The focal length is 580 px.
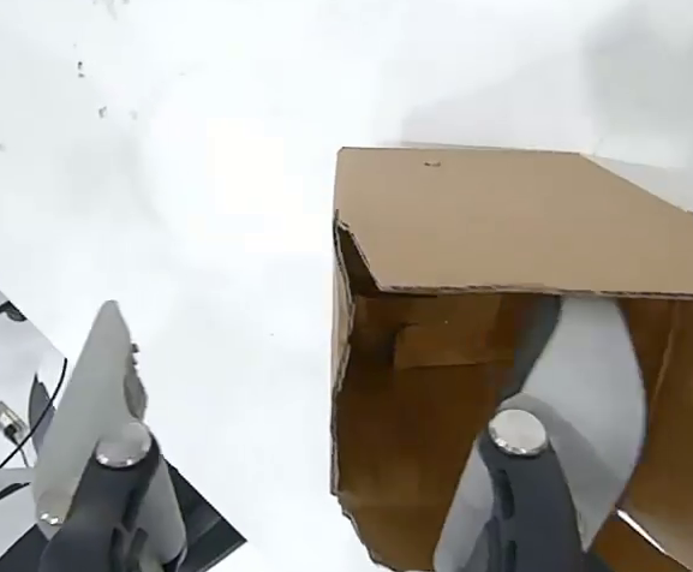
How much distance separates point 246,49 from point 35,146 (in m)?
0.138

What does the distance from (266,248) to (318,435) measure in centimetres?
9.7

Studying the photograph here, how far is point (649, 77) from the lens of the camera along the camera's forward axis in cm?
17.5

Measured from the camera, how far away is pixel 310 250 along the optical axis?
247 mm

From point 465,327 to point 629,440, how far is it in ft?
0.424

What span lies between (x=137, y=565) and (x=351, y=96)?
0.582 ft

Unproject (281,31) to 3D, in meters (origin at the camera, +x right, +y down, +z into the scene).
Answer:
(-0.027, -0.095, 0.216)

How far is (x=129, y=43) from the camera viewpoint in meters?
0.244

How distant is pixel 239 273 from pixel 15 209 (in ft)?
0.480

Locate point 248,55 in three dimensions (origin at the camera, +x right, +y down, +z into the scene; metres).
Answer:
(-0.041, -0.090, 0.225)

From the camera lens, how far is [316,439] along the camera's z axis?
0.286 m

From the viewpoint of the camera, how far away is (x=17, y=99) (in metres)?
0.281

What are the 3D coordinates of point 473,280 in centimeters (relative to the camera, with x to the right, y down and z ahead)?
(1.7, -0.1, 8.3)

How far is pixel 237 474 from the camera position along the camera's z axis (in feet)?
1.047

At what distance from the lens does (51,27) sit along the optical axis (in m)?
0.257

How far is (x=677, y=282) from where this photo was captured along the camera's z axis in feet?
0.281

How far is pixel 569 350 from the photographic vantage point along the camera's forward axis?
83mm
